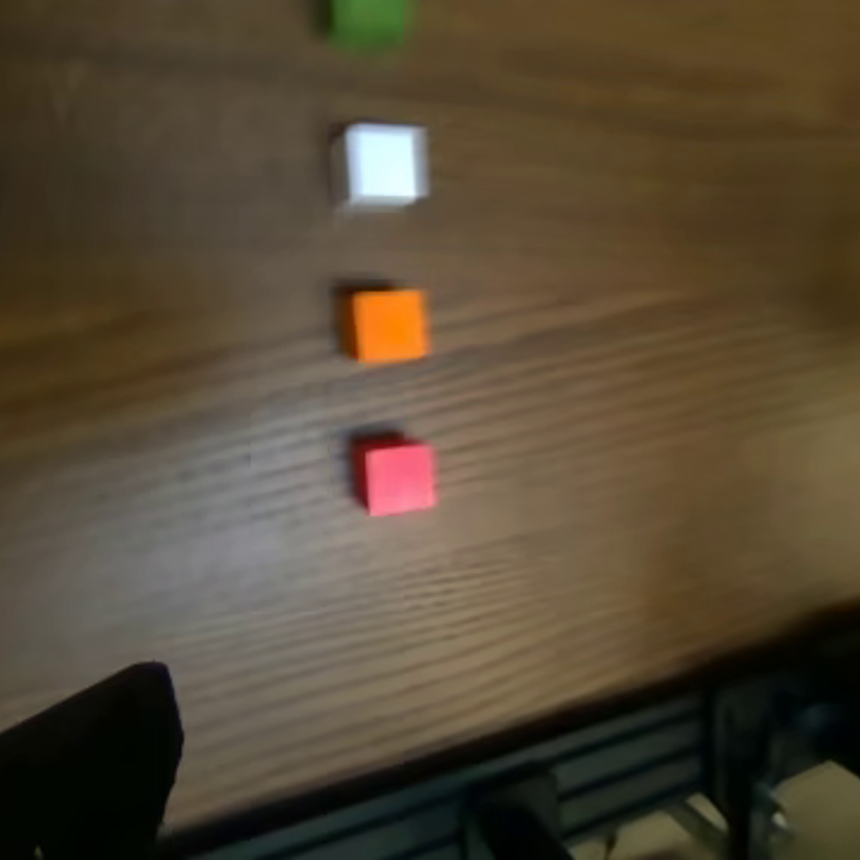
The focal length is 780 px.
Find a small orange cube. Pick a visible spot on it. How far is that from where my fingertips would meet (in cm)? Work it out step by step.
Where the fingertips would meet: pixel (541, 718), depth ≈ 9.6 cm
Small orange cube: pixel (390, 314), depth ≈ 30.9 cm
Ahead = object depth − fingertip depth = 30.9 − 9.6 = 21.3 cm
Right of the fingertips ≈ -5.9 cm
Down from the fingertips ≈ -8.3 cm
Distance = √(ahead² + right² + down²) = √(21.3² + (-5.9)² + (-8.3)²) = 23.6 cm
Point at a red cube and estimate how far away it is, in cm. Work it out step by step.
Position in the image: (395, 462)
Edges: (357, 478), (434, 472)
Span in the image = √((434 − 357)² + (478 − 472)²) = 77 px
Actual span ≈ 3.1 cm
Distance = focal length × actual span ÷ span in the image = 780 × 3.1 ÷ 77 = 31.4 cm
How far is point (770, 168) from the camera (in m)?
0.43
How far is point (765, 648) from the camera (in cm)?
46.6
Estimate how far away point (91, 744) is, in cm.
8.2
